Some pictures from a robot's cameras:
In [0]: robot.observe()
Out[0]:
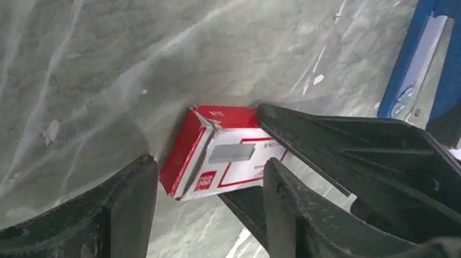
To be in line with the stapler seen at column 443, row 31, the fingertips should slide 15.0 cm to the right.
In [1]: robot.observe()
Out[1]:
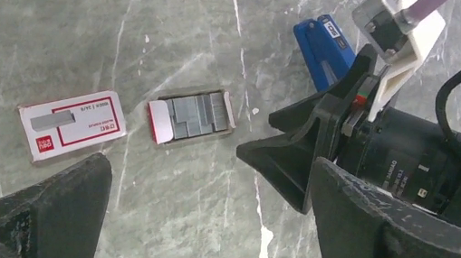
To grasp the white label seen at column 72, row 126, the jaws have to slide left.
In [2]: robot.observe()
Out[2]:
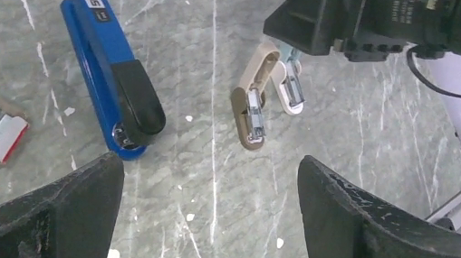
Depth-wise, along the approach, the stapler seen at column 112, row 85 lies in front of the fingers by 12.7 cm.
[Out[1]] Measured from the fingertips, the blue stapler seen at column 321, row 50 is 31.0 cm away.
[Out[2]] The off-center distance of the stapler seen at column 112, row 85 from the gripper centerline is 8.2 cm to the left.
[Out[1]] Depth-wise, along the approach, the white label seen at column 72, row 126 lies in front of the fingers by 8.5 cm.
